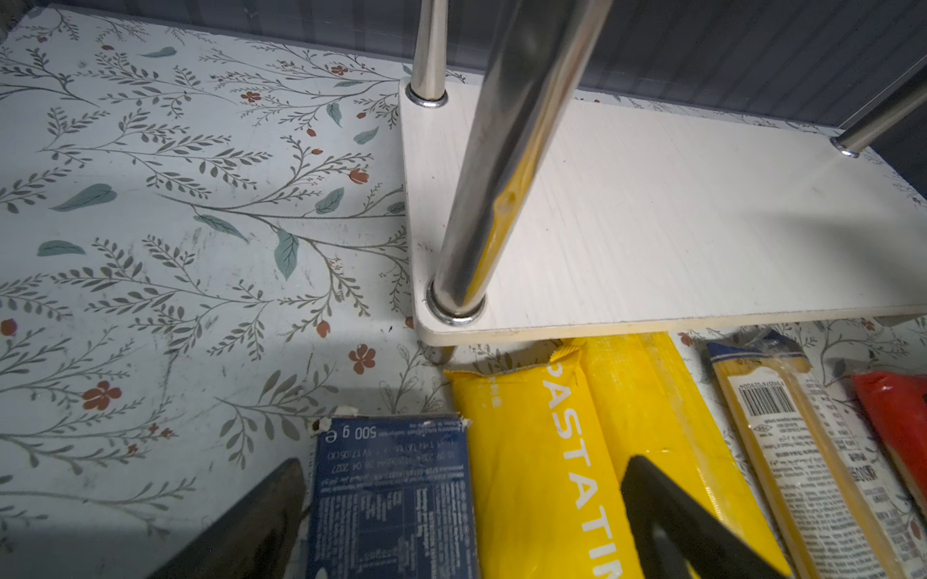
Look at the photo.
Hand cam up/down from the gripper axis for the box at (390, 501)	Down.
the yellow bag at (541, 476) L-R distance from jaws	39 millimeters right.
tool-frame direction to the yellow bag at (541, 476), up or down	Down.
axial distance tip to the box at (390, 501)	24 millimeters.
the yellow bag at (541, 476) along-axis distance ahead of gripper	44 millimeters.
